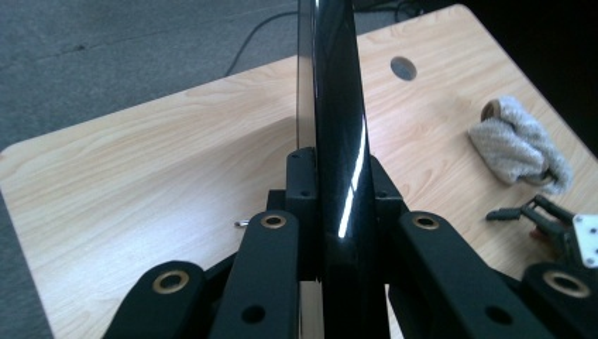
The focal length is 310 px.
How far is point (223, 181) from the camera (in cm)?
36.2
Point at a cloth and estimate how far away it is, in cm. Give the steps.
Position in the image: (519, 153)
Opposite edges: (482, 113), (561, 192)
Span in pixels = sqrt((561 - 482)^2 + (192 - 113)^2) = 112 px
Physical span ≈ 14.8 cm
Distance from the camera = focal length * physical span / span in pixels = 310 * 14.8 / 112 = 41.0 cm
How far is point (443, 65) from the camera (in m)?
0.53
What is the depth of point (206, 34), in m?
1.23
